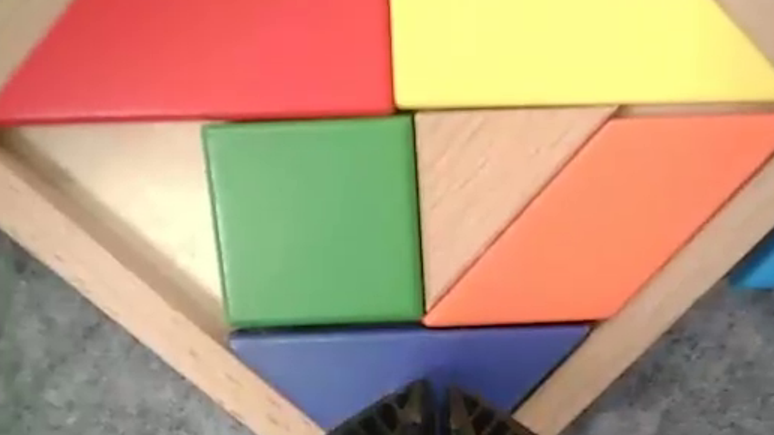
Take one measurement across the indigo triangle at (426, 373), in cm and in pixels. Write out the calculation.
True size: about 5.2 cm
Endpoints: (269, 381), (555, 367)
Size in the image = sqrt((555 - 269)^2 + (381 - 367)^2) = 286 px
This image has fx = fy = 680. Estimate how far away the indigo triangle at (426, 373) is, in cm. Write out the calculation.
Depth = focal length * true size / size in the image = 680 * 5.2 / 286 = 12.4 cm
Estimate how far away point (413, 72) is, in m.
0.112
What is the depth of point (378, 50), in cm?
11.2
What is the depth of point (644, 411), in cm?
13.8
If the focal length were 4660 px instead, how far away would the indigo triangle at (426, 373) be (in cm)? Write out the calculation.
Depth = focal length * true size / size in the image = 4660 * 5.2 / 286 = 84.7 cm
